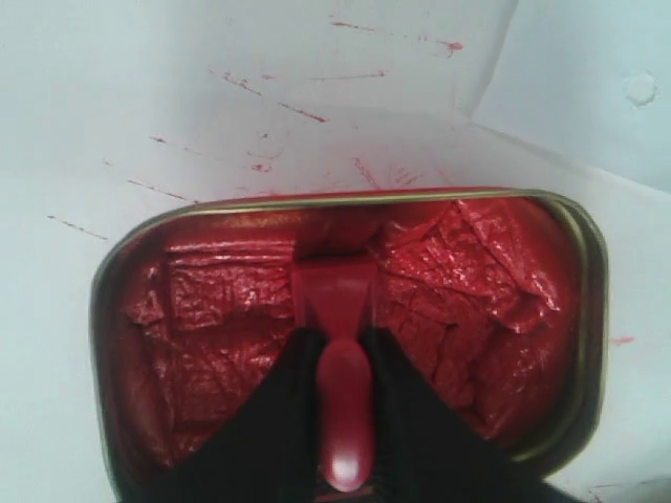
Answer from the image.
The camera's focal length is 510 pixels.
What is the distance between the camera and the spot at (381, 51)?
16.5 cm
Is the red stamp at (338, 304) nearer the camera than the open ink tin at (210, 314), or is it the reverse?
the red stamp
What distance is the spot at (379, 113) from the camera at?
16.7 cm
